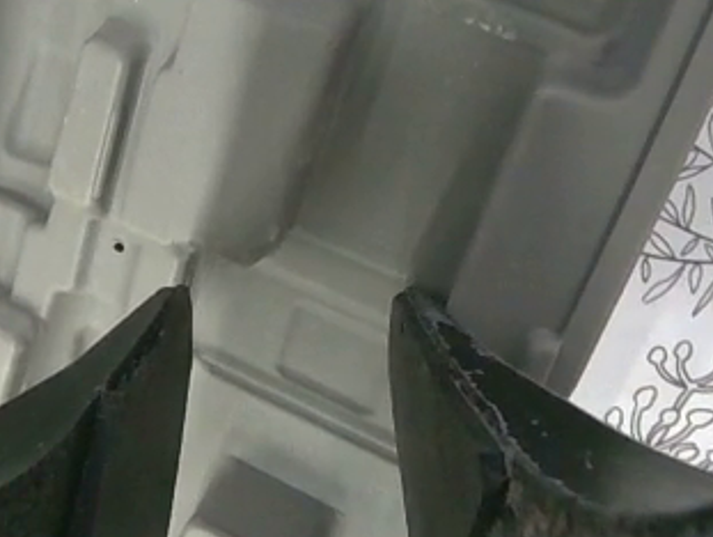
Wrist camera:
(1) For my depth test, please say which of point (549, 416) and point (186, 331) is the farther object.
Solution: Comparing point (186, 331) and point (549, 416), the more distant object is point (186, 331).
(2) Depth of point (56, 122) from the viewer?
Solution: The depth of point (56, 122) is 6.2 inches.
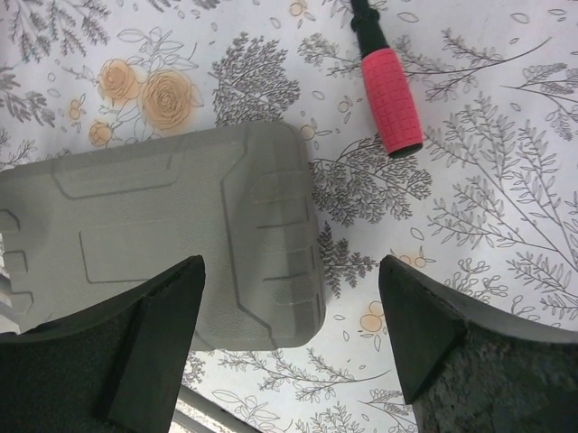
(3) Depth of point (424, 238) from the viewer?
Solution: The depth of point (424, 238) is 8.0 inches.
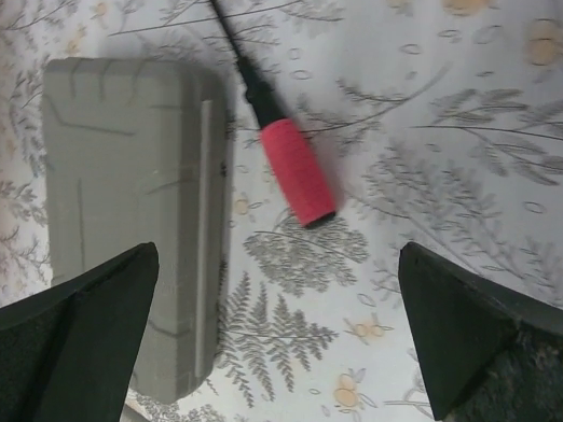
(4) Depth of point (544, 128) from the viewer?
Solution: The depth of point (544, 128) is 6.5 inches.
